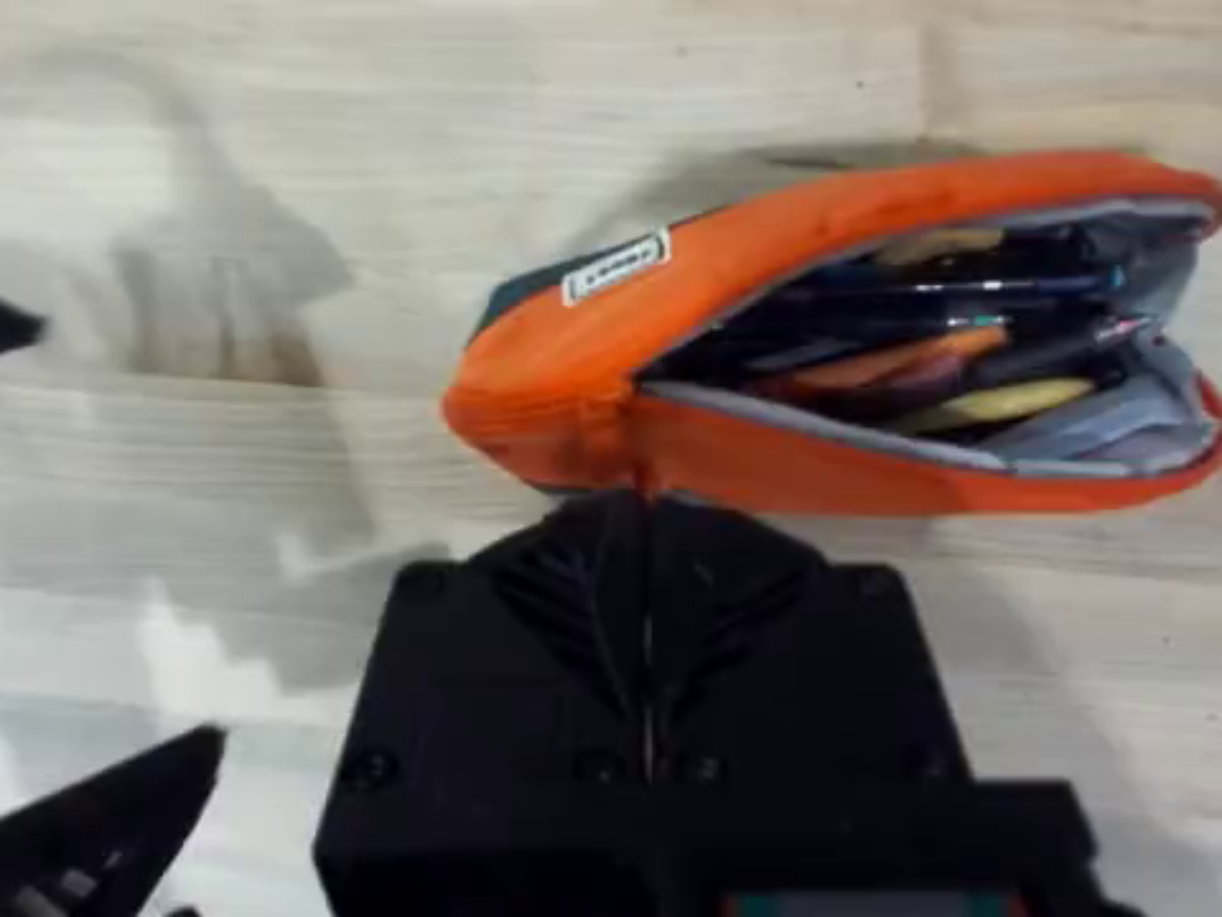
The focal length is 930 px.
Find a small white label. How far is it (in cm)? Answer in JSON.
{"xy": [645, 253], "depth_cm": 28.7}
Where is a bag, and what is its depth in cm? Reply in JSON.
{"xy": [584, 398], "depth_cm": 24.1}
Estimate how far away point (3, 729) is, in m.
0.387
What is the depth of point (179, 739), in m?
0.215
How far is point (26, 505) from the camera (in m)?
0.368
